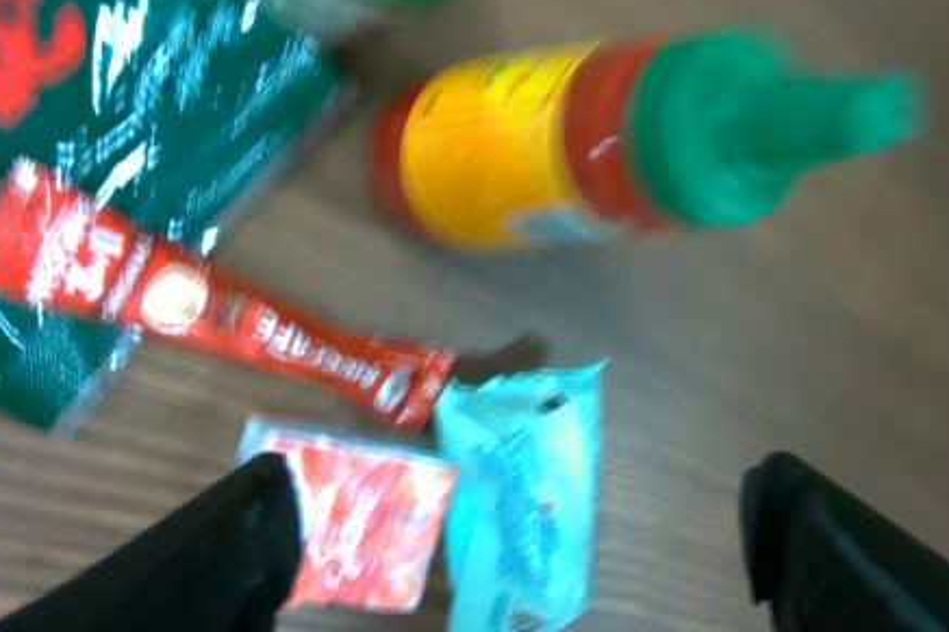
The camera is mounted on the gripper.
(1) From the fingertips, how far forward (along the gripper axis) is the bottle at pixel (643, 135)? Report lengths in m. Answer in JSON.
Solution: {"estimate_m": 0.070}
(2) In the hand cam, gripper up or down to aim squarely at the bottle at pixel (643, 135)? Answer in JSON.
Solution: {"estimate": "up"}
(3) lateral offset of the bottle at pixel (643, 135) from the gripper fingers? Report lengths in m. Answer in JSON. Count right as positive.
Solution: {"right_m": 0.023}
